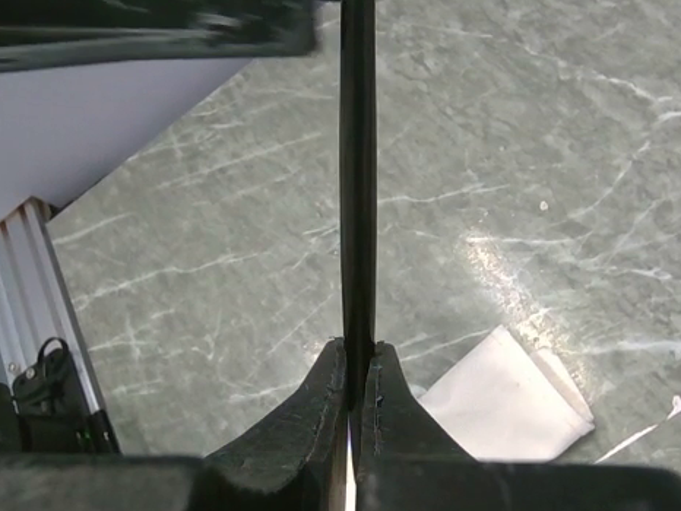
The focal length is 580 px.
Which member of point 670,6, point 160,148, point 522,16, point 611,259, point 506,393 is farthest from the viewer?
point 160,148

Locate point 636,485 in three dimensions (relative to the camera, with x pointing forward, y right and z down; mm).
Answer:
(31, 17, 13)

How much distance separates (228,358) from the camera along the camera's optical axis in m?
0.518

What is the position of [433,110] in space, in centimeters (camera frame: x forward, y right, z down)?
(52.1, 8.4, -13.1)

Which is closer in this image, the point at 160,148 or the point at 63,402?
the point at 63,402

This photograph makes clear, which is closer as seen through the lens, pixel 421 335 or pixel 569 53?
pixel 421 335

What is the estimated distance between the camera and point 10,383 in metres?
0.603

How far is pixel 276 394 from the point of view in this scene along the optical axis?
48.8 centimetres

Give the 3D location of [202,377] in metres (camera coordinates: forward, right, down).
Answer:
(0.522, -0.124, 0.110)

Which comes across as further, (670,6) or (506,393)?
(670,6)

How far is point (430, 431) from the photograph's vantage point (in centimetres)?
8.6

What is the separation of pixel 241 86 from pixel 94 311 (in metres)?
0.278

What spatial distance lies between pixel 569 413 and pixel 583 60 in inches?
11.76

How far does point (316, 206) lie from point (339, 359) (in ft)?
1.359

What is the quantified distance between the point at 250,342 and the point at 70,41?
436mm

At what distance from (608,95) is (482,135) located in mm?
105

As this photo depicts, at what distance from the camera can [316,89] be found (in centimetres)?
58.1

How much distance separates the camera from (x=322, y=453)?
0.256ft

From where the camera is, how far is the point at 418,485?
32 mm

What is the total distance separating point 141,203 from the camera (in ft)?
2.040

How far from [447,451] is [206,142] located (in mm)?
575

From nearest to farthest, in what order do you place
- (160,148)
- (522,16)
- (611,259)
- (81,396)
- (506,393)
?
1. (506,393)
2. (611,259)
3. (522,16)
4. (81,396)
5. (160,148)

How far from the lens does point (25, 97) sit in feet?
1.924
